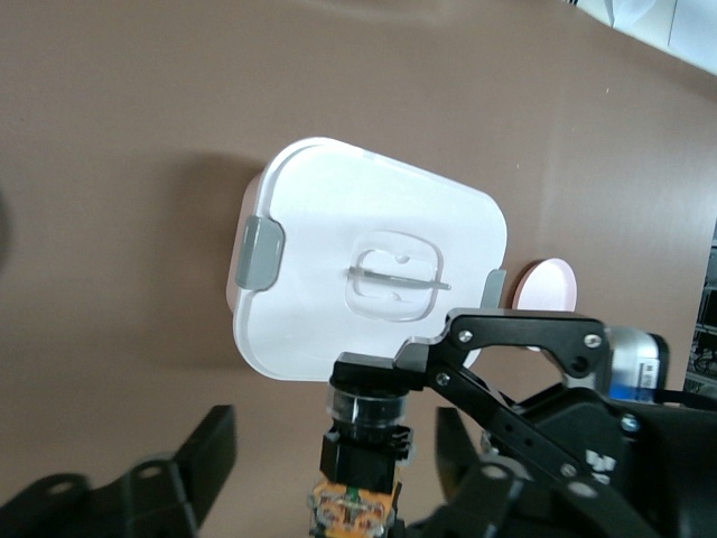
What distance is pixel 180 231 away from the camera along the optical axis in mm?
495

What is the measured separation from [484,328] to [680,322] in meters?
1.276

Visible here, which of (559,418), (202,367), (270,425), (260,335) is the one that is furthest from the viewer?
(270,425)

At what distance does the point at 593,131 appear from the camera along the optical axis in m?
0.857

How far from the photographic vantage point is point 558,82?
0.782 m

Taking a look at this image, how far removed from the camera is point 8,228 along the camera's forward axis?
1.361ft

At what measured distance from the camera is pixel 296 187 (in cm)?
39.4

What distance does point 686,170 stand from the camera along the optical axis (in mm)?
1078

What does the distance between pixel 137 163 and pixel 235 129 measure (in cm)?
11.5

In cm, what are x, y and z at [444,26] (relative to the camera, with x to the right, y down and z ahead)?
(12.1, -36.4, 63.4)

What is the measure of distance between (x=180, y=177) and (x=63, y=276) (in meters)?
0.158

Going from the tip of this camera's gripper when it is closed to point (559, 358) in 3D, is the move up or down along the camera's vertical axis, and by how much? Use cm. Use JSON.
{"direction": "up", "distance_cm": 2.0}

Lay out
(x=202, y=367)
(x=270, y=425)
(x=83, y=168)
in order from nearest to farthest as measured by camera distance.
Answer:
(x=83, y=168) < (x=202, y=367) < (x=270, y=425)

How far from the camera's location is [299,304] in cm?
41.8

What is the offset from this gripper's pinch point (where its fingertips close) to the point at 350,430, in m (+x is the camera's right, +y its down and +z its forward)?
(0.004, 0.019, 0.059)

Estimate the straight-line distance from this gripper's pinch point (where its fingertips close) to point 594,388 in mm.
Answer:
124

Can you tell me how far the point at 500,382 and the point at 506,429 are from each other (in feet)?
2.200

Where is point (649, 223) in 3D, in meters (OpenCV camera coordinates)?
(0.685, -0.120, 1.027)

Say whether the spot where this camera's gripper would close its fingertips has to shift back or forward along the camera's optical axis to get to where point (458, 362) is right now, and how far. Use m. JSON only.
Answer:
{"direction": "forward", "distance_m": 0.067}

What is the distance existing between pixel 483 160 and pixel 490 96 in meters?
0.102

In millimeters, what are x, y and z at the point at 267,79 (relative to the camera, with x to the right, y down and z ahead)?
(-113, -233, 516)

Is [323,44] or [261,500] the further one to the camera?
[261,500]

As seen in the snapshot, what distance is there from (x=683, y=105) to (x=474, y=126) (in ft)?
2.250

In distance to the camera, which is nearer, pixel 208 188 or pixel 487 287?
pixel 208 188

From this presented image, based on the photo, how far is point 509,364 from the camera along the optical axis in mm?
836

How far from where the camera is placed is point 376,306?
47.0 centimetres

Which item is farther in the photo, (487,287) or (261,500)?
(261,500)
